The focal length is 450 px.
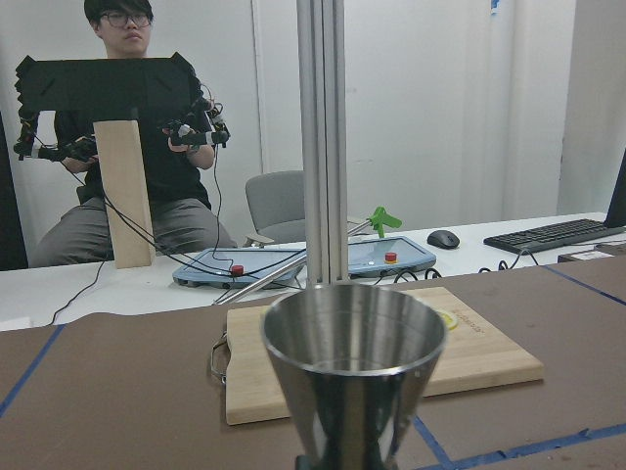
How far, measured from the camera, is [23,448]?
1.346 ft

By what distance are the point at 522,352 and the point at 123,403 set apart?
17.00 inches

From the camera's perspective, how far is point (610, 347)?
0.538 metres

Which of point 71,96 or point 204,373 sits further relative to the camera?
point 71,96

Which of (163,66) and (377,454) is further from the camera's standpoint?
(163,66)

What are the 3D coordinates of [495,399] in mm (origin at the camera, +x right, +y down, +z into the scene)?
(180, 161, 451)

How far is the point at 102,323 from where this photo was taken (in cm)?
66.2

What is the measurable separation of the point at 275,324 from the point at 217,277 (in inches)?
37.10

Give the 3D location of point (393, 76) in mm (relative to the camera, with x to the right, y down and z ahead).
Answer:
(464, -930, 2635)

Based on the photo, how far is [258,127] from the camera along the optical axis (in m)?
2.531

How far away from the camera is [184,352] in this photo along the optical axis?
573 millimetres

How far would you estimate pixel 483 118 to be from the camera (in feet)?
8.853

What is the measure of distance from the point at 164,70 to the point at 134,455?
100.5 cm

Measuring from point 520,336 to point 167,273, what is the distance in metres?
0.895

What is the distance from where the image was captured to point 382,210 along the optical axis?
1318 millimetres

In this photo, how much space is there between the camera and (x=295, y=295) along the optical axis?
155mm

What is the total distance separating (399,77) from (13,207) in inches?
84.74

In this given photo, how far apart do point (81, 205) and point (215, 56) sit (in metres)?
1.227

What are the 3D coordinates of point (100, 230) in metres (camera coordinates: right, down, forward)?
(-0.682, -0.022, 1.453)

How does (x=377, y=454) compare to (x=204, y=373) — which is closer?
(x=377, y=454)

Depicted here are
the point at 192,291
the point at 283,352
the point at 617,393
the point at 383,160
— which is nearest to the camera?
the point at 283,352

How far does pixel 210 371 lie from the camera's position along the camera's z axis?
523 mm

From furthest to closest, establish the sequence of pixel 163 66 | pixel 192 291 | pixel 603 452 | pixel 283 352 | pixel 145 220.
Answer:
pixel 145 220
pixel 163 66
pixel 192 291
pixel 603 452
pixel 283 352
